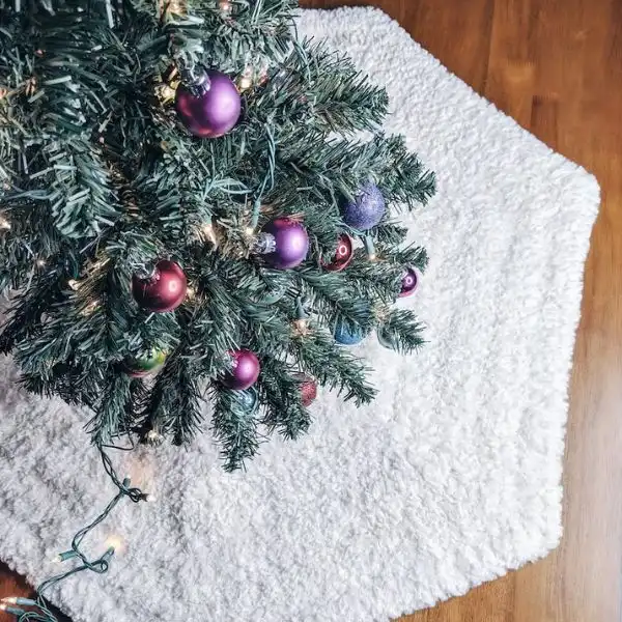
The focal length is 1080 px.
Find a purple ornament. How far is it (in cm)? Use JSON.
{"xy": [208, 105], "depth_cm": 106.5}
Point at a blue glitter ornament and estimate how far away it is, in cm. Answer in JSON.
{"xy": [365, 208], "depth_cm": 130.1}
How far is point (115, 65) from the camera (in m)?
1.067
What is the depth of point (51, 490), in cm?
169.8
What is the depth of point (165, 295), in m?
1.152
